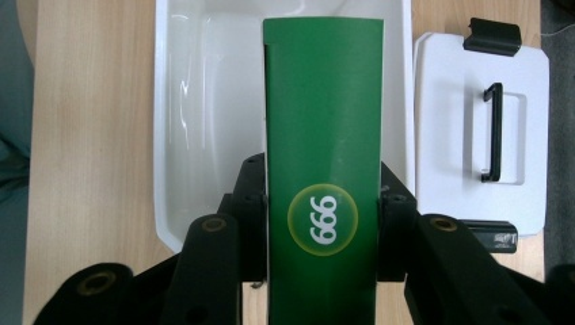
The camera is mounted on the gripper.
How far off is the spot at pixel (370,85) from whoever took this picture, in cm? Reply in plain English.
The spot at pixel (370,85) lies at roughly 7.1 centimeters from the camera.
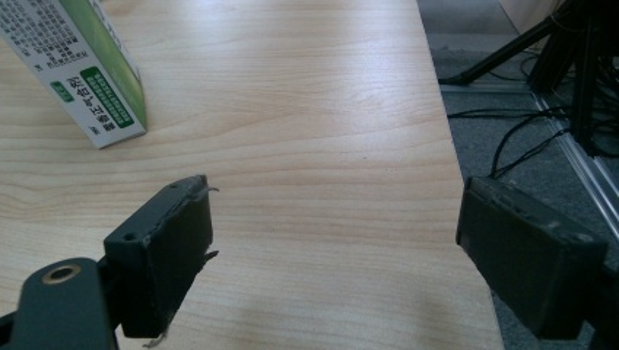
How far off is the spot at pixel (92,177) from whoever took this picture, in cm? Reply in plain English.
The spot at pixel (92,177) lies at roughly 16.5 centimeters from the camera.
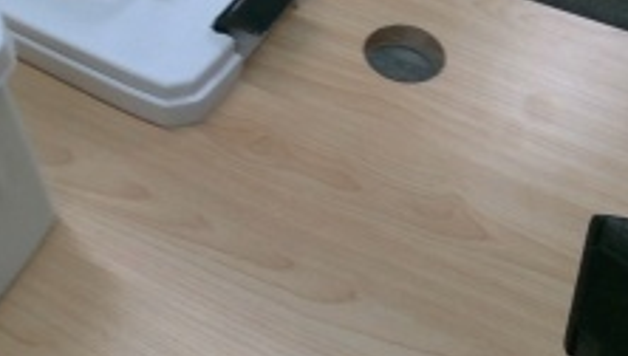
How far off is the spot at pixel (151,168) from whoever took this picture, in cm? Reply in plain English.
The spot at pixel (151,168) lies at roughly 32.4 centimeters from the camera.
